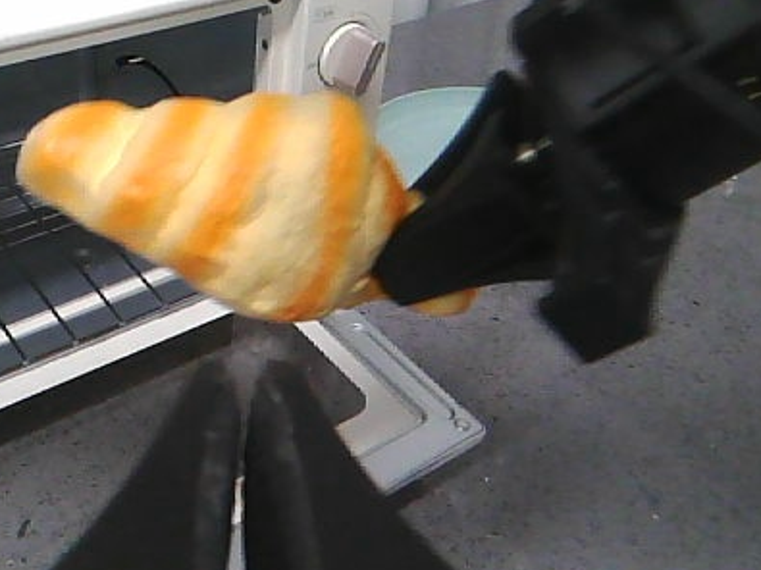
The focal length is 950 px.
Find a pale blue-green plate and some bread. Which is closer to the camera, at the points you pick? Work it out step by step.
Pale blue-green plate: pixel (415, 126), depth ≈ 72.3 cm
Bread: pixel (266, 197), depth ≈ 27.5 cm
Comparison: 27.5 < 72.3
Closer: bread
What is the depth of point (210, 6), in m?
0.432
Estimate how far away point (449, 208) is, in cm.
27.6
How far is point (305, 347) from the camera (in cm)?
48.8
